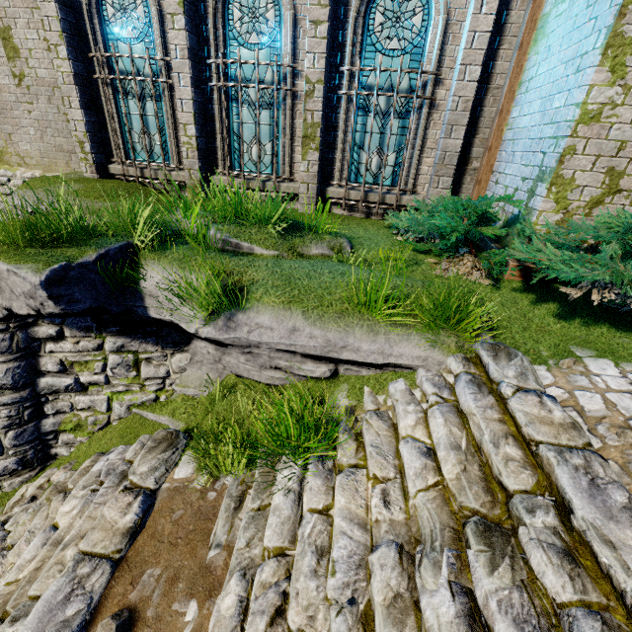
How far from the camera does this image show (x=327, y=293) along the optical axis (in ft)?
13.9

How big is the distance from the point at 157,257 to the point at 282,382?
8.76ft

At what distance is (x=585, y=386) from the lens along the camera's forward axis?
3.14m

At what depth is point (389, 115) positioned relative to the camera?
7.02 metres

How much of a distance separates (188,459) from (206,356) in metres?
1.58

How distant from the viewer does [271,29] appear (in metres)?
6.72

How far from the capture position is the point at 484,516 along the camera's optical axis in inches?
97.0

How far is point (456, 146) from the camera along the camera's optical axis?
21.7 feet

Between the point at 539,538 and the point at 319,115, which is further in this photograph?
the point at 319,115

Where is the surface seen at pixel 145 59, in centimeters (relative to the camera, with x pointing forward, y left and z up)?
(744, 401, 603)

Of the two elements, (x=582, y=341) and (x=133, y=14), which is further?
(x=133, y=14)

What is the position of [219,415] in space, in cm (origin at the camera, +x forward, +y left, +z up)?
(489, 149, -153)

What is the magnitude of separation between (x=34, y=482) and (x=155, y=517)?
349 cm

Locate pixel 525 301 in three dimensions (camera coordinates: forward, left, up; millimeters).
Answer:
(4629, -3074, 210)

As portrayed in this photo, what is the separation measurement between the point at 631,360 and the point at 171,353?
6.19m

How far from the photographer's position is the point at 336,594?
94.7 inches

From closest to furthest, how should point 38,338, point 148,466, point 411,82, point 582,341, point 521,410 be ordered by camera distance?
point 521,410
point 582,341
point 148,466
point 38,338
point 411,82

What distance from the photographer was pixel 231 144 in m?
7.95

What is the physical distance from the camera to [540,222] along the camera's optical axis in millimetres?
4730

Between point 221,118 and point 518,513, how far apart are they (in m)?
8.99

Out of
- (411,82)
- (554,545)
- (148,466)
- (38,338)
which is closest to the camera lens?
(554,545)

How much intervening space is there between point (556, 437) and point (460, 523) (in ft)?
3.52

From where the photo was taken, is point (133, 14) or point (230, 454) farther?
point (133, 14)
